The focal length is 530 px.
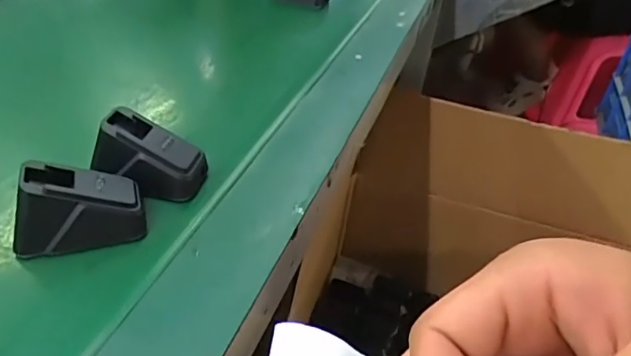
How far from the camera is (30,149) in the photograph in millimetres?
1819

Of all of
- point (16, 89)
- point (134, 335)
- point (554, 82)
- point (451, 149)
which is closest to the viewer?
point (134, 335)

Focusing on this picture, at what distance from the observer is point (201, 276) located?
0.955 feet

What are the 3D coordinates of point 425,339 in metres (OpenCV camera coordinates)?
(0.032, 0.047, 0.153)

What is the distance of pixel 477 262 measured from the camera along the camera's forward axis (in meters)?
0.992

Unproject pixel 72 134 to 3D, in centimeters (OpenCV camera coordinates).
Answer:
(-84.4, -15.2, 183.4)

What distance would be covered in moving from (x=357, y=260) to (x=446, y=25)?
1.543 ft

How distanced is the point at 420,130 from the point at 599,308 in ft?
2.157

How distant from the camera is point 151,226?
317 mm

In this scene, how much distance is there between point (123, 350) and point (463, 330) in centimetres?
16.2

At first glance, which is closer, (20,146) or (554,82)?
(554,82)

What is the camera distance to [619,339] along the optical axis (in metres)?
0.147

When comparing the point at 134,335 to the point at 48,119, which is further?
the point at 48,119

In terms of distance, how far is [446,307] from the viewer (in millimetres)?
157

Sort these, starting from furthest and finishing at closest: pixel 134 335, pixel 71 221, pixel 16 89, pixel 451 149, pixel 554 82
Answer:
pixel 16 89
pixel 554 82
pixel 451 149
pixel 71 221
pixel 134 335

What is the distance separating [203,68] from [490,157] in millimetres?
1158

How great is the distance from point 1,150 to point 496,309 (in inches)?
77.66

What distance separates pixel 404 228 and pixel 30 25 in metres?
1.229

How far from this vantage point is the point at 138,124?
13.47 inches

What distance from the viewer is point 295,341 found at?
0.248 metres

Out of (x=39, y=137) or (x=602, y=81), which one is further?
(x=39, y=137)

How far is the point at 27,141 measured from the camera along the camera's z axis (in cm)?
180.8

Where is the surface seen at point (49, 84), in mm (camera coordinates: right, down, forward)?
(-844, -296, 1678)
